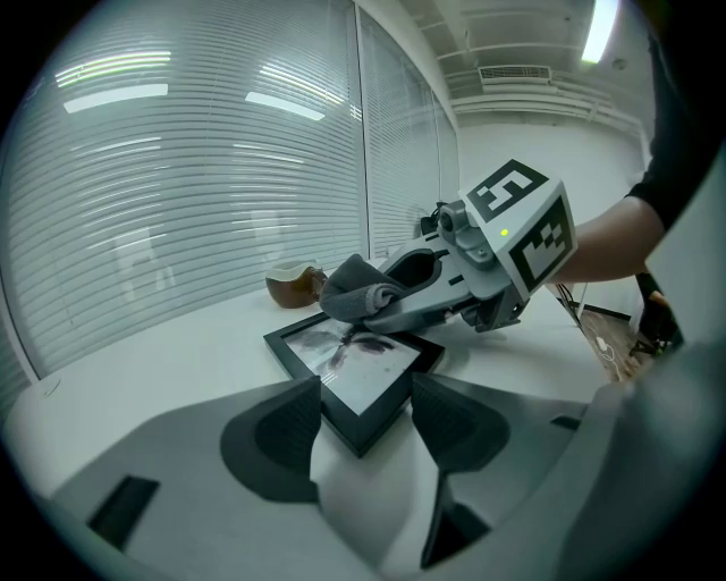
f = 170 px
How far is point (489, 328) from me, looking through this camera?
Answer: about 13.7 centimeters
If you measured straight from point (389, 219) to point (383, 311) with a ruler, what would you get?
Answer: about 73.8 centimeters
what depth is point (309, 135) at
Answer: about 39.3 centimeters
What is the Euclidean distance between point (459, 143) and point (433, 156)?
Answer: about 127.3 centimeters
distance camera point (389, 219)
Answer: about 78.6 centimeters
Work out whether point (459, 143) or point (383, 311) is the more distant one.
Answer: point (459, 143)
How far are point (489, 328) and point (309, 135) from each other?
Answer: about 62.1 centimeters
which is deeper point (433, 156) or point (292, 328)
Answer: point (433, 156)
